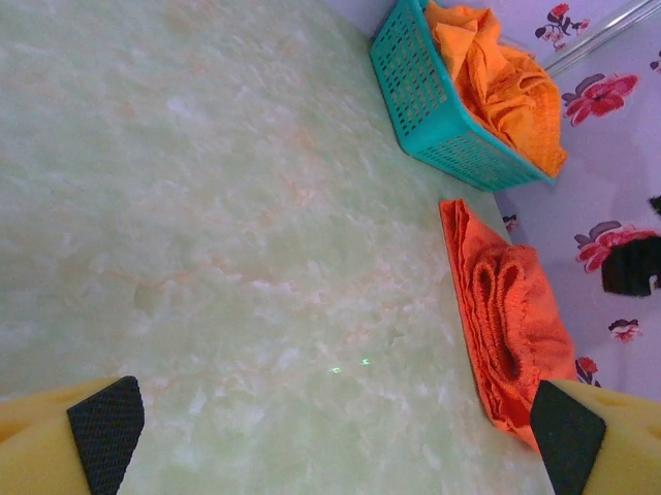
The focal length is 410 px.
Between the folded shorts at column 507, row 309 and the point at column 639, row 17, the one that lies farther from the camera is the point at column 639, row 17.
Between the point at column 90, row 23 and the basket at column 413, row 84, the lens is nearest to the point at column 90, row 23.
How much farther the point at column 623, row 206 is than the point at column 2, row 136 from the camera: 468 mm.
